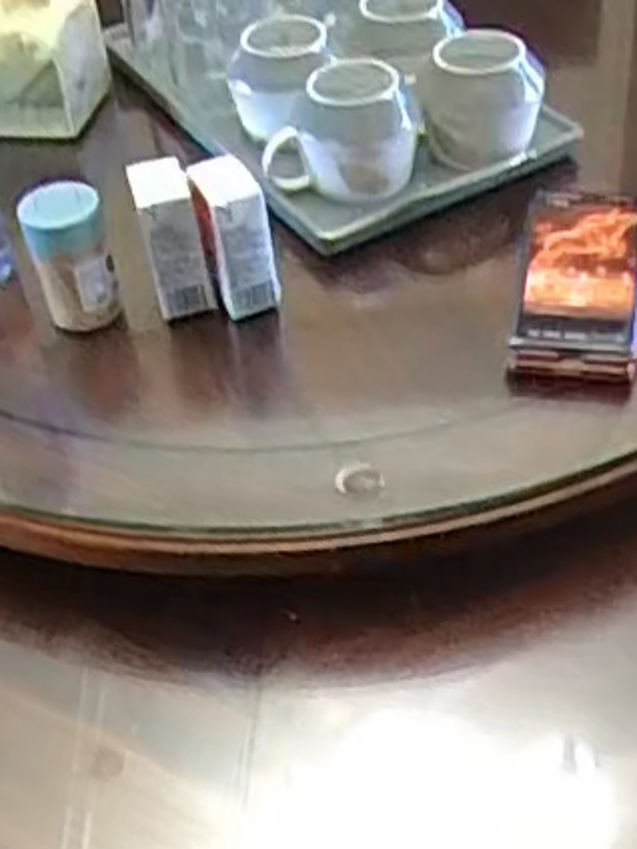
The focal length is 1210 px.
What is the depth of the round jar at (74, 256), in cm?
76.7
